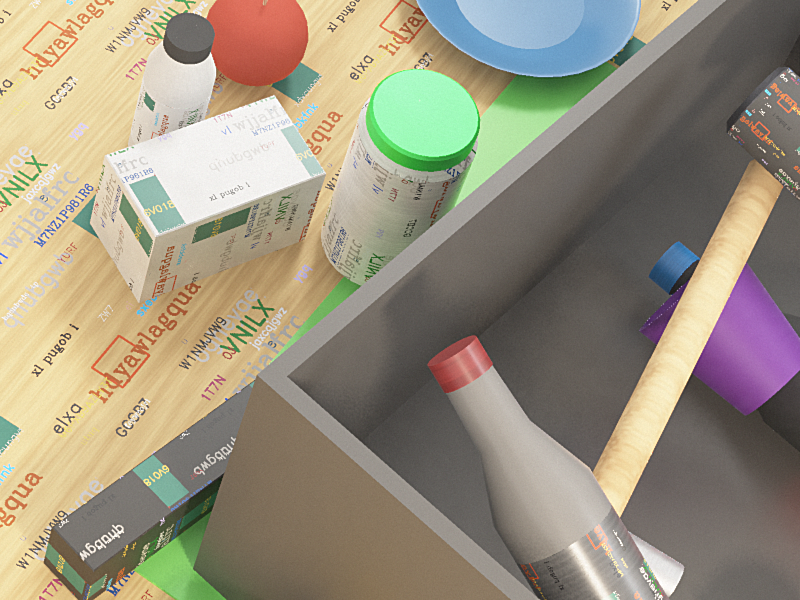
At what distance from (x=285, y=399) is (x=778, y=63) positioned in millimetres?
611

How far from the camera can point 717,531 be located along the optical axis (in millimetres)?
1758

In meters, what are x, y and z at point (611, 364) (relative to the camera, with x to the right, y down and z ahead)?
(0.134, 0.041, 1.809)

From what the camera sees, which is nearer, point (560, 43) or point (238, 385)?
point (238, 385)

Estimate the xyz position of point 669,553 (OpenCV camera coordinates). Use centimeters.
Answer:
(16.4, 15.5, 174.2)

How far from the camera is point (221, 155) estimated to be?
1.746m

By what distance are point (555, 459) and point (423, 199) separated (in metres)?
0.266

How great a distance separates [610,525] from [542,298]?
338 millimetres

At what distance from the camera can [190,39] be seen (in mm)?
1730

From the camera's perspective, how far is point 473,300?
1.717m

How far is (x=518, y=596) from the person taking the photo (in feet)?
4.763

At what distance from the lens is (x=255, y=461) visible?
1.545 m

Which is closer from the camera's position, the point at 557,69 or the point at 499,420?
the point at 499,420

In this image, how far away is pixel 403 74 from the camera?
171.7 centimetres

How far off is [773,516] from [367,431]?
0.855 ft

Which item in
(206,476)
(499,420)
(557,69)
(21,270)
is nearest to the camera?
(499,420)

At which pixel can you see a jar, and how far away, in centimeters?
(399, 170), 170.0 centimeters

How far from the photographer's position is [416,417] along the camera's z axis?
1.756 m
